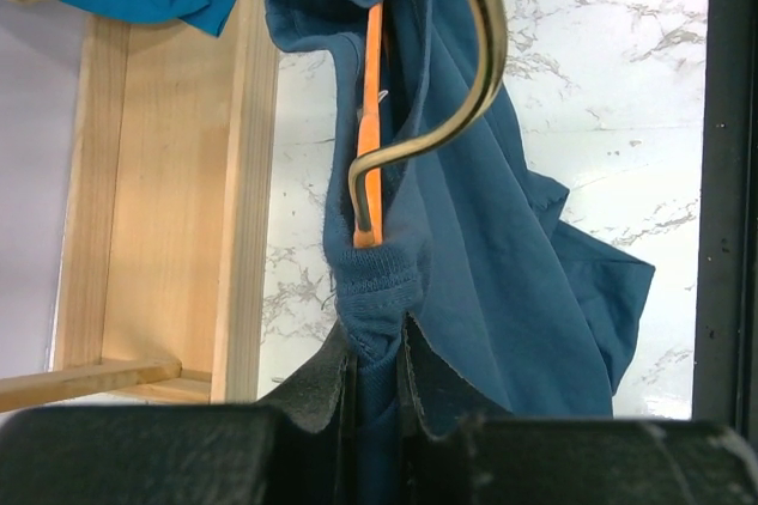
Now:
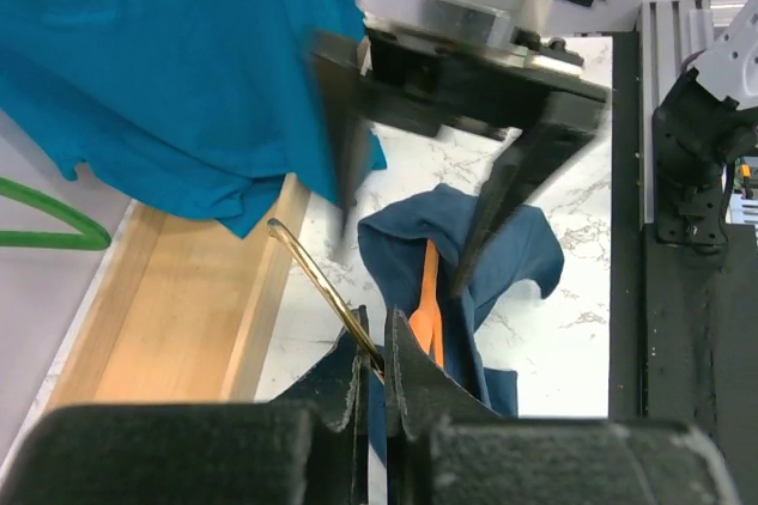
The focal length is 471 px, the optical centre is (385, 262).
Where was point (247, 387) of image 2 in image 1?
[255, 205]
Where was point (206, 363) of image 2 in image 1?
[210, 189]
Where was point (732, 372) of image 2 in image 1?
out of view
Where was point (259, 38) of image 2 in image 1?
out of view
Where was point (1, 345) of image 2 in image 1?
[1, 205]
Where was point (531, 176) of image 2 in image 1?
moved
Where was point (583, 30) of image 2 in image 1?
out of view
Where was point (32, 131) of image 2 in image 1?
out of view
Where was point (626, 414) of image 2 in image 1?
[728, 160]
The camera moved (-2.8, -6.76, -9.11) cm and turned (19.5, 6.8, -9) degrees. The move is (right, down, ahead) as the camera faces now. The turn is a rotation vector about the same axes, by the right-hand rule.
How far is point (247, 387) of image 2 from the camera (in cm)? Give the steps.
In image 1: (255, 205)
Lens distortion: small
Corrected for the turn = (255, 205) rotated by (-19.5, -6.8, 9) degrees = (189, 342)
Shift in x = 189 − 247 = -58 px
Pixels from centre = 189 − 385 = -196 px
Depth = (focal length × move right − pixels from centre × move ahead) / shift = (471 × (-2.8) − (-196) × (-9.11)) / (-58) = (-1318.8 − 1785.56) / (-58) = -3104.36 / (-58) = 53.5 cm
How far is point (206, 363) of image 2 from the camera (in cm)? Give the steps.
In image 1: (210, 189)
Lens distortion: small
Corrected for the turn = (210, 189) rotated by (-19.5, -6.8, 9) degrees = (146, 318)
Shift in x = 146 − 206 = -60 px
Pixels from centre = 146 − 385 = -239 px
Depth = (focal length × move right − pixels from centre × move ahead) / shift = (471 × (-2.8) − (-239) × (-9.11)) / (-60) = (-1318.8 − 2177.29) / (-60) = -3496.09 / (-60) = 58.3 cm
